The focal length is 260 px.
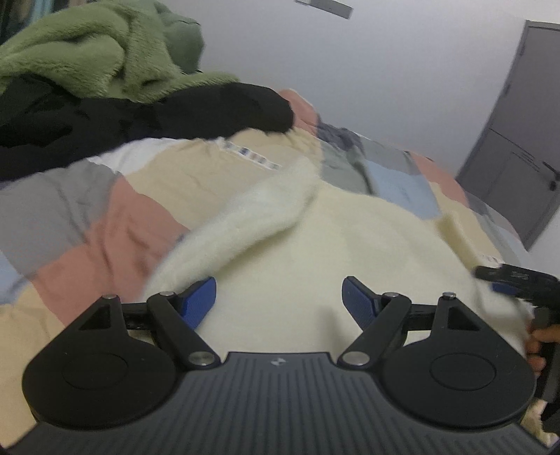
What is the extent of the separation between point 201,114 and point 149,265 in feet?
1.02

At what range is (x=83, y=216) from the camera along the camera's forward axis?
22.8 cm

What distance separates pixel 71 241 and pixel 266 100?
1.501ft

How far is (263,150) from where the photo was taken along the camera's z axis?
474 mm

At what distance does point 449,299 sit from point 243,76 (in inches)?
69.30

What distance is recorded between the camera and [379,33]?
4.153 ft

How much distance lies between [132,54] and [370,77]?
5.035 feet

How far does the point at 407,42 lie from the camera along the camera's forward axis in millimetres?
1269

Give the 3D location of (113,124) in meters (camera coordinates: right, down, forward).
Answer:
(-0.245, -0.142, 0.311)

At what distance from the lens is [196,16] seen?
1263mm

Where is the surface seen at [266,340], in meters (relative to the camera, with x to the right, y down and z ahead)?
(-0.009, 0.080, 0.165)

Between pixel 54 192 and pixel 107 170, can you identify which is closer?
pixel 54 192

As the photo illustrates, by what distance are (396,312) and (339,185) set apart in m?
0.41

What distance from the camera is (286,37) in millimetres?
1349

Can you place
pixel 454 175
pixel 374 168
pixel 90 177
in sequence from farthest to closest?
1. pixel 454 175
2. pixel 374 168
3. pixel 90 177

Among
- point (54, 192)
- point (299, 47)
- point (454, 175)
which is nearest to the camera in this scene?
point (54, 192)

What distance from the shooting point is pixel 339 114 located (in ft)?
5.36

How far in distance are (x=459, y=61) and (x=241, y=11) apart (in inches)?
59.45

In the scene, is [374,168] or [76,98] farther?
[374,168]

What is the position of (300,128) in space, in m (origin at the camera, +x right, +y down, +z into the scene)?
(0.051, -0.226, 0.620)

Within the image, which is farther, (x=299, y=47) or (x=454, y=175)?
(x=454, y=175)

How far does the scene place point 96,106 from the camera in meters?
0.29

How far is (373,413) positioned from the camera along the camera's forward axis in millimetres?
41
